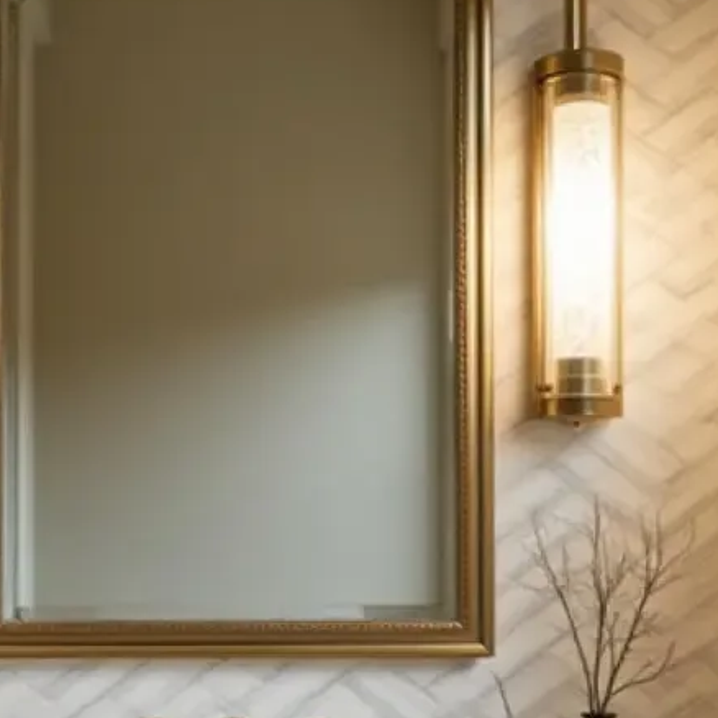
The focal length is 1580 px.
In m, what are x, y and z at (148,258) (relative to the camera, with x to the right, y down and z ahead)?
(-0.28, -0.13, 2.10)

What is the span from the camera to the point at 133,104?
83.0 inches

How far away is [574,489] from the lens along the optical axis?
2123 millimetres

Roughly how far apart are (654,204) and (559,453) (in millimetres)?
355

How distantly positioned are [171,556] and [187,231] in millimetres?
430

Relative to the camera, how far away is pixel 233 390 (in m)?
2.09

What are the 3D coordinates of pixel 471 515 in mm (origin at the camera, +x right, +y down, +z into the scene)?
(148, 208, 2093)

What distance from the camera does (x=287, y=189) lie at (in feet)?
6.94

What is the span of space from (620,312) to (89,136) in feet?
2.42

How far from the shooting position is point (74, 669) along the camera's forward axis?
2065 millimetres

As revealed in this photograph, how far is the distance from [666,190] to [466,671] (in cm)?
69

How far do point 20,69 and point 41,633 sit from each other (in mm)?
751

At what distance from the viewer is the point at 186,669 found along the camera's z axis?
6.80 feet

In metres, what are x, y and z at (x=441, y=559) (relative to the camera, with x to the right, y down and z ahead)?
(0.11, 0.27, 2.10)

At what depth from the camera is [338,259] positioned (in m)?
2.11

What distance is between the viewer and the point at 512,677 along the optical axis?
82.5 inches

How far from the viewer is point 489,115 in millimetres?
2142

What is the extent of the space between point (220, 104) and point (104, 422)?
17.6 inches
